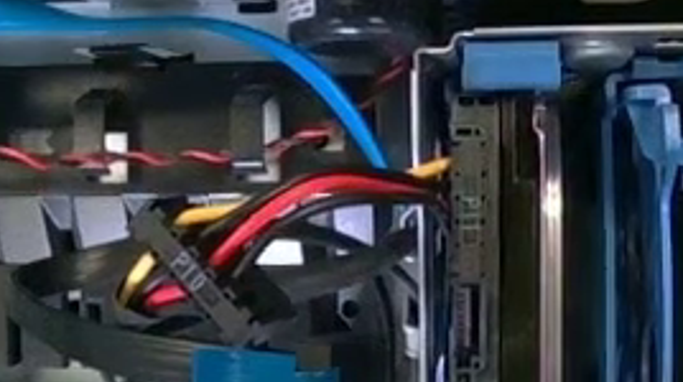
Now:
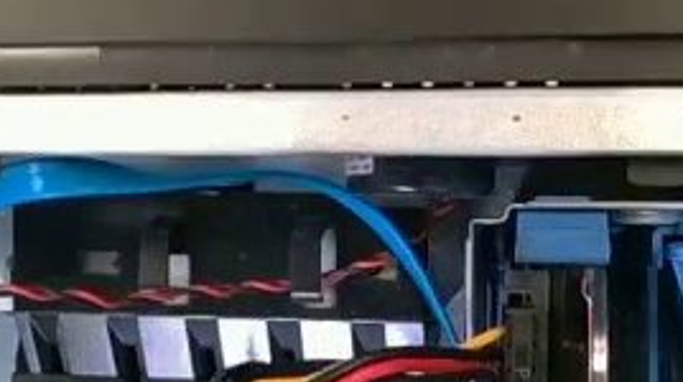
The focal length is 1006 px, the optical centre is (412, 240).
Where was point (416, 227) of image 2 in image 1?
[363, 95]
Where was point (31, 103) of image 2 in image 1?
out of view
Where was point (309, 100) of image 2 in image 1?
out of view
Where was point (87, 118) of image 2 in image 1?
out of view
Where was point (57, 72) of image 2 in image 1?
out of view
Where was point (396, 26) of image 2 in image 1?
out of view
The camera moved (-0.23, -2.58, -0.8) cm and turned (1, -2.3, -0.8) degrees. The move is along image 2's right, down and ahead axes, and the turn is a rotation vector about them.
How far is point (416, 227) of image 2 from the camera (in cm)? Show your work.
Same point in image 1: (363, 95)
Lens distortion: small
Corrected for the turn = (363, 95) rotated by (-1, 2.3, 0.8) degrees = (405, 113)
Shift in y = 113 - 227 = -114 px
Pixels from centre = 113 - 240 = -127 px
Depth = (focal length × move down - pixels from centre × move ahead) / shift = (1006 × (-2.58) - (-127) × (-0.8)) / (-114) = (-2595.48 - 101.6) / (-114) = -2697.08 / (-114) = 23.7 cm
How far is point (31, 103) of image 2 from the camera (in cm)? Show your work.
Same point in image 1: out of view, so can't triangulate
Depth by eye ≈ 17.6 cm
